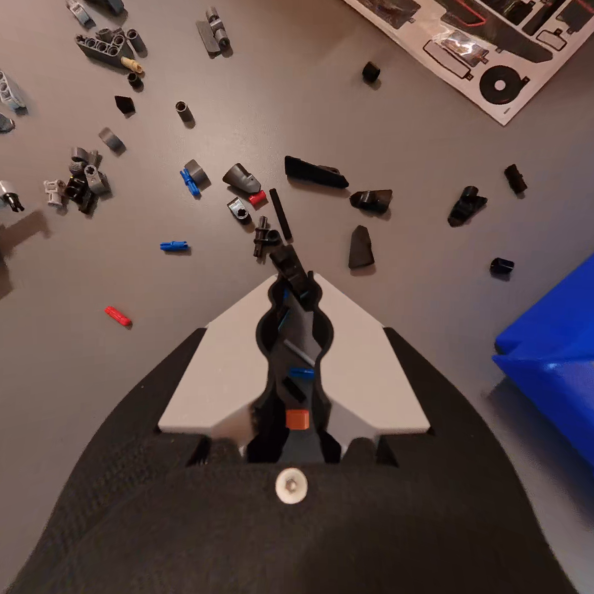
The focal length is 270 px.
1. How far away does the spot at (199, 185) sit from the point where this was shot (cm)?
16.5
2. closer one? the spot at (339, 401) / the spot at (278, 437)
spot at (339, 401)
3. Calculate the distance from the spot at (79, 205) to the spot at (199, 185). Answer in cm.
7.6
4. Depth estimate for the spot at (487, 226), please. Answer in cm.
15.6
